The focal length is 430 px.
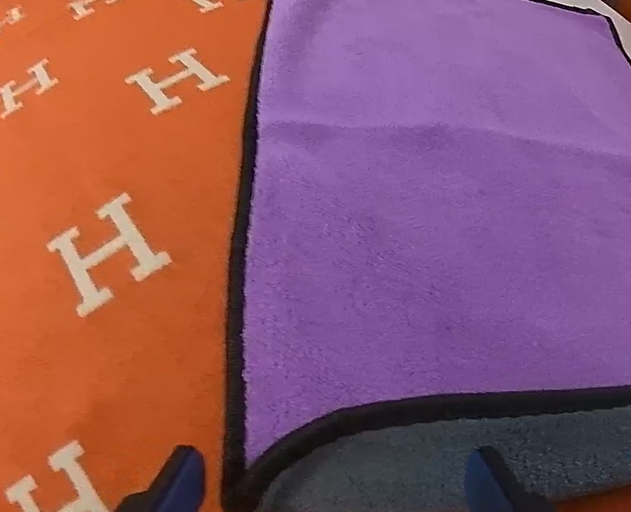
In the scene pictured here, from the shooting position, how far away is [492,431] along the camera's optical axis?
0.386 feet

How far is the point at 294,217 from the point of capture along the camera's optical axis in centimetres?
16.9

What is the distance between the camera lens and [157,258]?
16.7 centimetres

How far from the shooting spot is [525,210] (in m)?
0.175

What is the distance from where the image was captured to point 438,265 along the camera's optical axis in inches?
6.33

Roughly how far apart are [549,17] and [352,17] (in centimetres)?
17.0

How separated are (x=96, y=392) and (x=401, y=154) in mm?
159

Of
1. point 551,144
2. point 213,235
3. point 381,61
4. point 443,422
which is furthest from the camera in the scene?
point 381,61

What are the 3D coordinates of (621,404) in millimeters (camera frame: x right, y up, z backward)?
(112, -48, -121)

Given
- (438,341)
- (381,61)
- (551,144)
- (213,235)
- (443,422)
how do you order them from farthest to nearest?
(381,61) → (551,144) → (213,235) → (438,341) → (443,422)

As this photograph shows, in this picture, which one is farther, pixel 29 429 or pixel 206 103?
pixel 206 103

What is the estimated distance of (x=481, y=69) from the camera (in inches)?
8.76

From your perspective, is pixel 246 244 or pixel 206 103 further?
pixel 206 103

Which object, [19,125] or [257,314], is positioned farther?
[19,125]

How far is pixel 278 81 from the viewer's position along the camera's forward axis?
0.207 metres

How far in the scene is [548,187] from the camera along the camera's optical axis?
183 millimetres

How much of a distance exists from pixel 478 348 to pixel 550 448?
1.77 inches

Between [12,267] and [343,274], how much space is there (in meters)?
0.153

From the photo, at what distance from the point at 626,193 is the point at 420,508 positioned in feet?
0.635

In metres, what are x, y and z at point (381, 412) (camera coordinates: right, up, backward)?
(0.018, -0.043, -0.113)

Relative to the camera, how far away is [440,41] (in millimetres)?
233

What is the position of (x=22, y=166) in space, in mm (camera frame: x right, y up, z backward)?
(-160, 58, -196)

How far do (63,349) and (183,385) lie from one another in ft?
0.184
